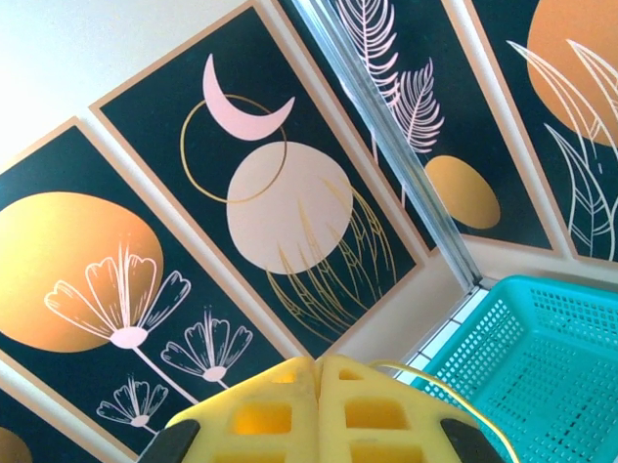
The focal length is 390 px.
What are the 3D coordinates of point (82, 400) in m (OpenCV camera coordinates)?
(-0.380, 0.285, 0.638)

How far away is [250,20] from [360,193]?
0.373 metres

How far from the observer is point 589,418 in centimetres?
52.8

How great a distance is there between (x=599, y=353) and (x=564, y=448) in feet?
0.528

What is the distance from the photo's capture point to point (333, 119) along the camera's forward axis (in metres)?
0.741

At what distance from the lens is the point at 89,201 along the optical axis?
0.601 meters

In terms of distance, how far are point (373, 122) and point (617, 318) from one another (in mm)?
507

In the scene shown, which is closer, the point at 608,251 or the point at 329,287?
the point at 608,251

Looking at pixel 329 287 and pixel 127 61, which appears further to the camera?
pixel 329 287

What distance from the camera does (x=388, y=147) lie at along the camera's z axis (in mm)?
781

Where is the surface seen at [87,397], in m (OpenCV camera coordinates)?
(-0.373, 0.279, 0.640)

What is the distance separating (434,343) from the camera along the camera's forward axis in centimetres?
80.4

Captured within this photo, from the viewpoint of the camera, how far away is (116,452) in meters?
0.671

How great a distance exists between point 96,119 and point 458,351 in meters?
0.686

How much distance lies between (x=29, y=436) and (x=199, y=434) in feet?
2.512

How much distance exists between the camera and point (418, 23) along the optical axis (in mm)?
555

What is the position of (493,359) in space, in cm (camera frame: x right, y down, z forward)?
(31.7, 22.1, 65.9)

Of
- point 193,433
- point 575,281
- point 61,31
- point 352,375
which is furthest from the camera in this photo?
point 575,281

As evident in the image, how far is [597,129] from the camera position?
456 millimetres

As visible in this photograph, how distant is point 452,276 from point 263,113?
0.569m

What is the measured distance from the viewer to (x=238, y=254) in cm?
70.9

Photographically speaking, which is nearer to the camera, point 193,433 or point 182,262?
point 193,433

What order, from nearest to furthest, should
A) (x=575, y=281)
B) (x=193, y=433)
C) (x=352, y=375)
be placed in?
(x=193, y=433) → (x=352, y=375) → (x=575, y=281)
